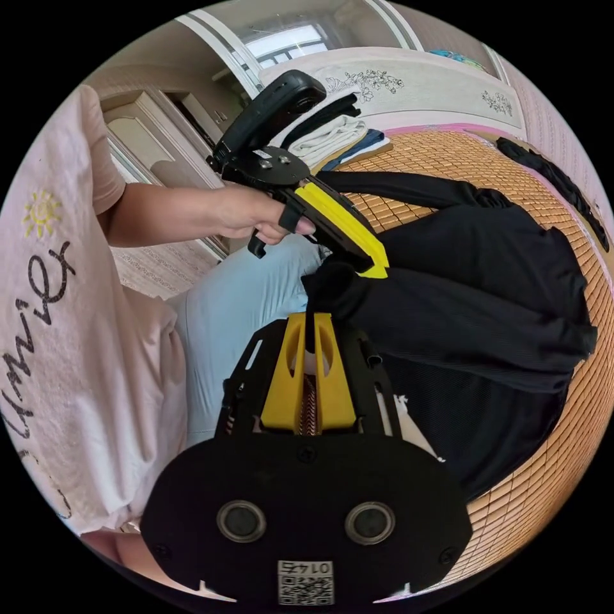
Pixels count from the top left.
The camera sees the spot at (x=216, y=282) at a depth of 26.1 centimeters.
The spot at (x=279, y=203) lies at roughly 12.7 centimeters from the camera.
Comparing how far the spot at (x=247, y=292) and the spot at (x=277, y=232) are from the camera, the farther is the spot at (x=247, y=292).
The 3D distance between the spot at (x=216, y=282) and the spot at (x=379, y=212) comes to 31.9 centimeters.
